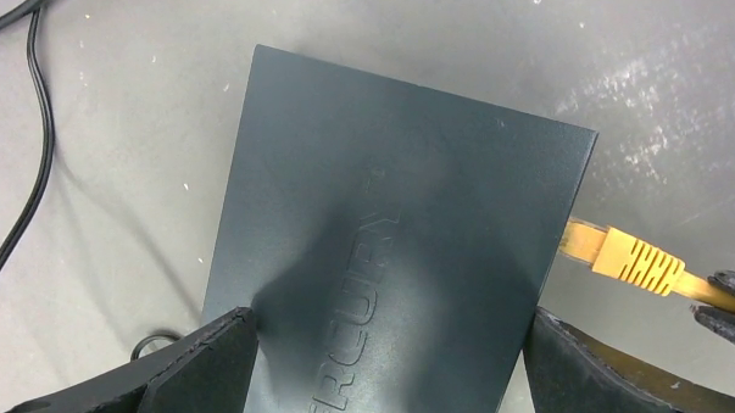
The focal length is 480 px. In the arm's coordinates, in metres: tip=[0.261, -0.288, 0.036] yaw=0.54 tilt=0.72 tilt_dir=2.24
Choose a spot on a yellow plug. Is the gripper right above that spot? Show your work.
Yellow plug: pixel (618, 256)
Where the gripper would land: (388, 319)
Error right in the picture ≈ 0.064 m
Error up in the picture ≈ 0.022 m
Picture right, in the arm's axes = (cos(yaw), sin(yaw)) = (cos(0.54), sin(0.54)) = (0.858, 0.514)
Picture up, in the arm's axes = (-sin(yaw), cos(yaw)) = (-0.514, 0.858)
Move = error right × picture right + error up × picture up = 0.064 × (0.858, 0.514) + 0.022 × (-0.514, 0.858) = (0.044, 0.052) m
Goal = tip + move = (0.261, -0.288) + (0.044, 0.052) = (0.305, -0.236) m
Length of the move = √(0.044² + 0.052²) = 0.068 m
Lined up (within 0.02 m)? 0.068 ≥ 0.02, so no
